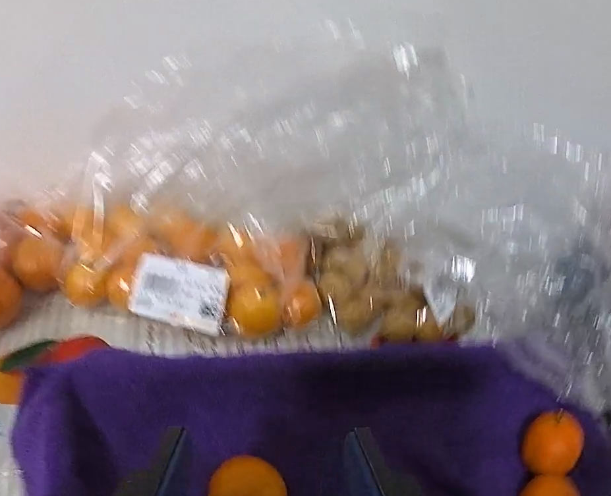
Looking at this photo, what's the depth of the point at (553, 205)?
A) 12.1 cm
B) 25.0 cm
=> B)
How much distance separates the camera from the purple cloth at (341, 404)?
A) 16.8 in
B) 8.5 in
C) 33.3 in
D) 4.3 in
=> B)
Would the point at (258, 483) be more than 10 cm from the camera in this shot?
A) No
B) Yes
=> B)
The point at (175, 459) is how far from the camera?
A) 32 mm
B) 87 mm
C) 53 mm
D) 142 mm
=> B)
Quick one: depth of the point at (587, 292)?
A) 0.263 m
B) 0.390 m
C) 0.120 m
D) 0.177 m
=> A)
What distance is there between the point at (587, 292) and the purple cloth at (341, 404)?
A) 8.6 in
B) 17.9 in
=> A)
